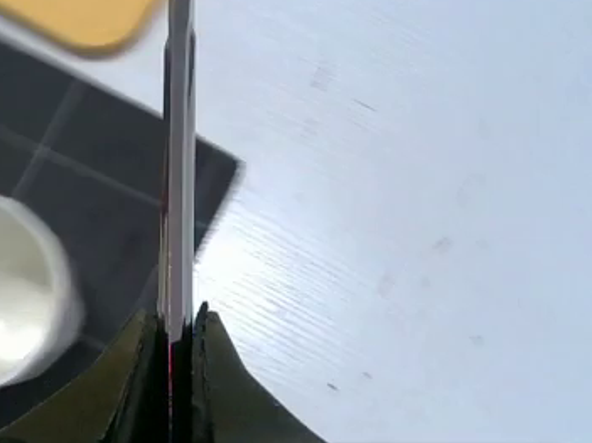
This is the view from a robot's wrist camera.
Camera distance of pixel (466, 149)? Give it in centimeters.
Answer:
approximately 43.1cm
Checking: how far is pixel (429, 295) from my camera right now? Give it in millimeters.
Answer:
approximately 406mm
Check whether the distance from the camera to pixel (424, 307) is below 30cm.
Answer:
no
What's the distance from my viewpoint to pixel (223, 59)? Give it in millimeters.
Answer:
approximately 413mm
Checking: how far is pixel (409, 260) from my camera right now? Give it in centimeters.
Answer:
approximately 40.8cm
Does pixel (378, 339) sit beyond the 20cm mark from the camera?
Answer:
yes
